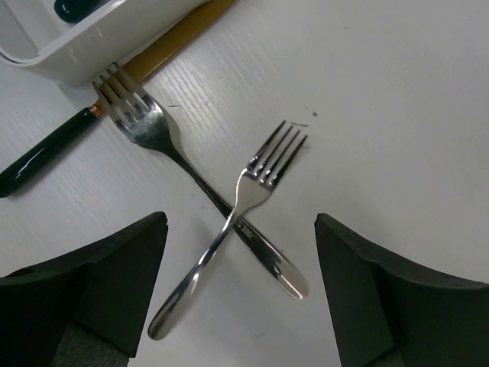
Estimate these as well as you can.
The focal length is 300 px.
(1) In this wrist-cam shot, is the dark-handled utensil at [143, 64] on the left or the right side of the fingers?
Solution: left
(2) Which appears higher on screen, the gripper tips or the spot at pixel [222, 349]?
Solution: the gripper tips
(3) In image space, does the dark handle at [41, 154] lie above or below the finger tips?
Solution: above
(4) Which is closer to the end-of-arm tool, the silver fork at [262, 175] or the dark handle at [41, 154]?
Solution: silver fork
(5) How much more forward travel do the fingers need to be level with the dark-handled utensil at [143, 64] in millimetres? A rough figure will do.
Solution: 93
